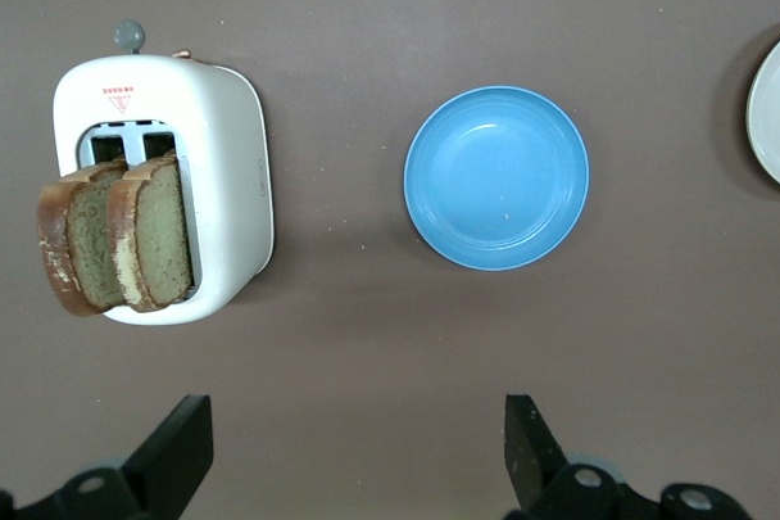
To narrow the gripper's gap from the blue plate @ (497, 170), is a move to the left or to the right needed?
right
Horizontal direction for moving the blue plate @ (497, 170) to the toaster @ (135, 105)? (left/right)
left
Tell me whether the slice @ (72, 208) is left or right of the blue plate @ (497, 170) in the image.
left
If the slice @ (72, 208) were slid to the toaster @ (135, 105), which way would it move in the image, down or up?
up
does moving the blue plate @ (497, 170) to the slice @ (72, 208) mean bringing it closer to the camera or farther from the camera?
closer
